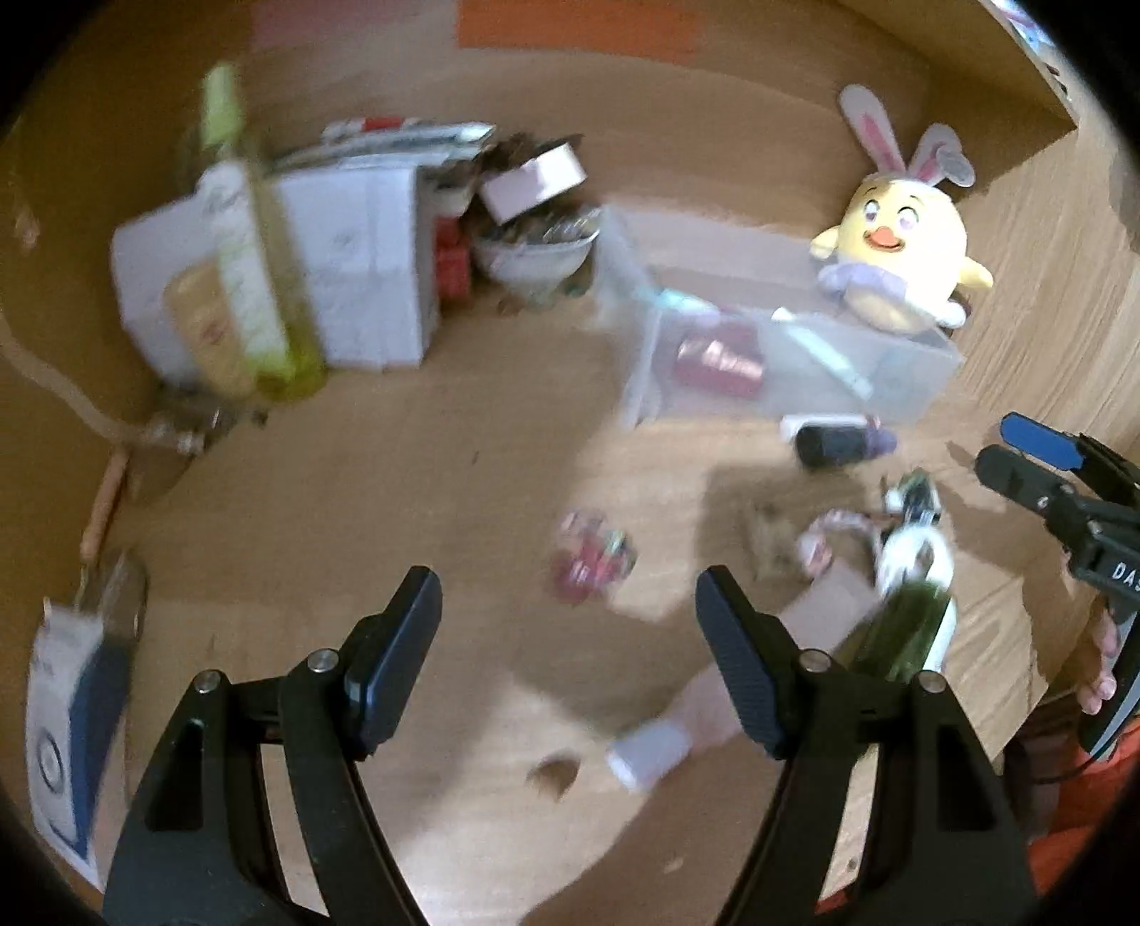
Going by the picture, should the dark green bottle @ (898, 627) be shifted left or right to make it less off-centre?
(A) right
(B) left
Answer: B
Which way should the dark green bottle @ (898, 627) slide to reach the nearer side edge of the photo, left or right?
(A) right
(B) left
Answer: A
